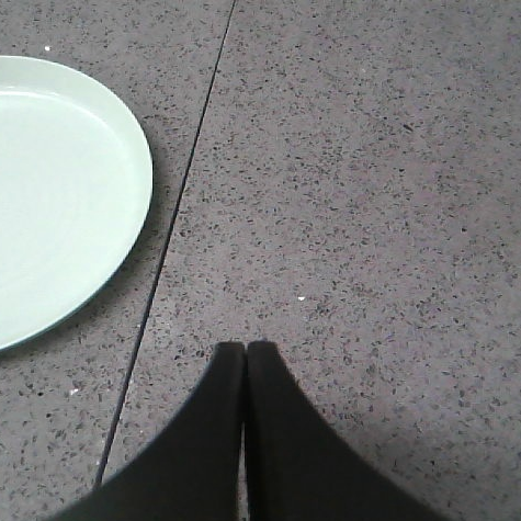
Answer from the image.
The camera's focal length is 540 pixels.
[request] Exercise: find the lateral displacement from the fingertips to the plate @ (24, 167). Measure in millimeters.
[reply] 120 mm left, approximately.
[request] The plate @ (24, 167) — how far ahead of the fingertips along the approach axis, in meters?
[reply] 0.198 m more.
